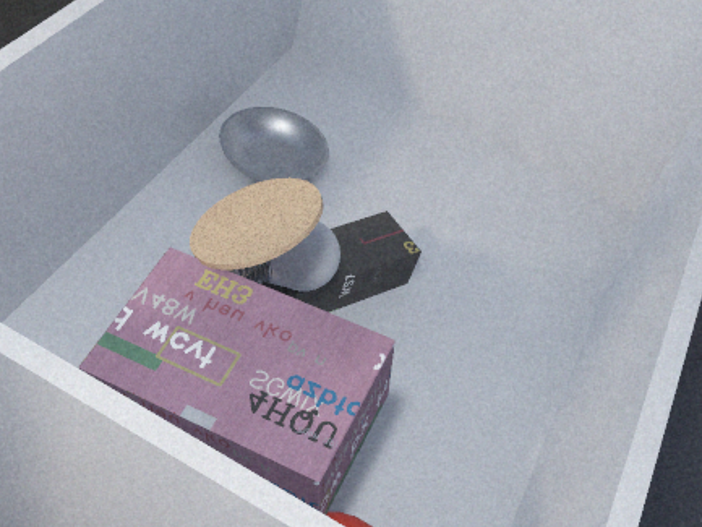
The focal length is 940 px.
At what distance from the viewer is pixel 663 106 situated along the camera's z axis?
83.3 cm

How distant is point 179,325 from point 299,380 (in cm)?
7.8

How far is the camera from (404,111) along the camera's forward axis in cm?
93.2

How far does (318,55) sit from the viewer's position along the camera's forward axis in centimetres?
95.3

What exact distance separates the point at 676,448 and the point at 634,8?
356 mm

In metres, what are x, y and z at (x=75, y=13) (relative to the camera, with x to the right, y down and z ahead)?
(-0.166, -0.151, 0.552)

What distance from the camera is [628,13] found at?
2.615 ft

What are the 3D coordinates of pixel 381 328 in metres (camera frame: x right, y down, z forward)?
(0.023, 0.051, 0.734)

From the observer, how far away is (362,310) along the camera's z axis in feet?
2.434

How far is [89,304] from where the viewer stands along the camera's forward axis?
680mm

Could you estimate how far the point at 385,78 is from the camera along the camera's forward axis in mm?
936

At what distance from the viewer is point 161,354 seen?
51.9 cm

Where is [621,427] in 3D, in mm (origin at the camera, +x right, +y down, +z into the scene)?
(132, 81, 473)

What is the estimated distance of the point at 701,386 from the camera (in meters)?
0.781
